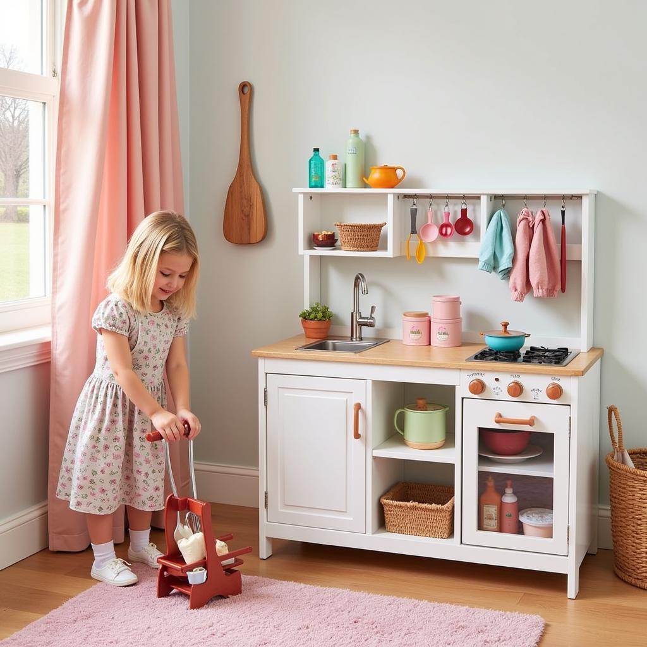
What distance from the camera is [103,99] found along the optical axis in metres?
2.94

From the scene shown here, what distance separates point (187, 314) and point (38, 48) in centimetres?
114

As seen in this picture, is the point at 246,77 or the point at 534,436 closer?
the point at 534,436

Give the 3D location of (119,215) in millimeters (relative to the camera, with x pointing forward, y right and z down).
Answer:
(3053, -727, -385)

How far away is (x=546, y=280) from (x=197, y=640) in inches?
64.2

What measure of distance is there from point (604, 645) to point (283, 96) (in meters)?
2.31

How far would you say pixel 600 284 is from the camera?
3.08 meters

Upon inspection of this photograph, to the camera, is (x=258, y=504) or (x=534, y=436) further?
(x=258, y=504)

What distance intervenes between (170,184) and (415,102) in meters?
0.99

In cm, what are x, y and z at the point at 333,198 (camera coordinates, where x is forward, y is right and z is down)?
(341, 4, -50)

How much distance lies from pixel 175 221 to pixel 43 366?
2.64 feet

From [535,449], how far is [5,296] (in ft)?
6.29

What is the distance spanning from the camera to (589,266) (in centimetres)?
298

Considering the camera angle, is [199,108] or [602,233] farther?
[199,108]

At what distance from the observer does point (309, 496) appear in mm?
3014

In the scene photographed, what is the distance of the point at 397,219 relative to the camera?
322 centimetres

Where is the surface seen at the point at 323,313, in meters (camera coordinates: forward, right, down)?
(3.31, 0.00, -0.04)

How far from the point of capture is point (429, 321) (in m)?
3.14

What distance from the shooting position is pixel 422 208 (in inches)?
128

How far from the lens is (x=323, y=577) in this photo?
2.91m

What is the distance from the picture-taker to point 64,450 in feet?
9.82
